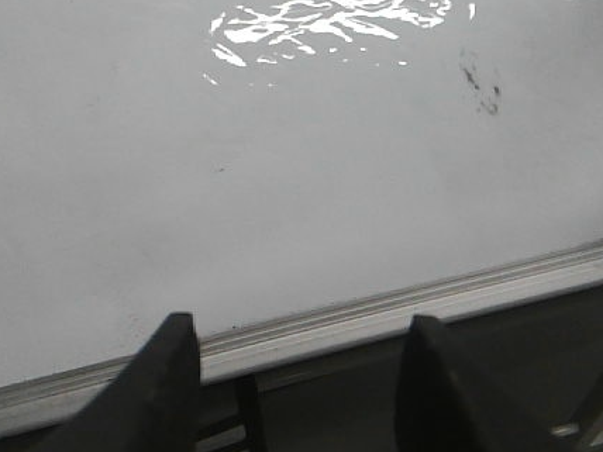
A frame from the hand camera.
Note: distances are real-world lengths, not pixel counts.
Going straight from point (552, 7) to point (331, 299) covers 0.15m.
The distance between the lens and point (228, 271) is 0.28m.
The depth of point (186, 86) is 0.26m.
